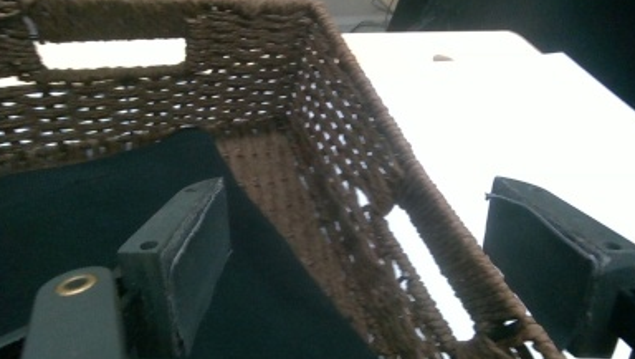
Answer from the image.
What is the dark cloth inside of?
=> The dark cloth is in a brown woven basket.
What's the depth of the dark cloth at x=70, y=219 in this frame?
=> 23.1 centimetres
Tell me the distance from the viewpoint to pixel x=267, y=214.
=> 26.9 centimetres
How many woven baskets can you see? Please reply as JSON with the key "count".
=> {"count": 1}
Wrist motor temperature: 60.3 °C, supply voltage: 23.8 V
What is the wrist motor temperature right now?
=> The wrist motor temperature is 60.3 °C.
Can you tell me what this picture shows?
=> A robot gripper's two dark jaws reach over a brown woven basket with a dark cloth inside, set on a bright white surface.
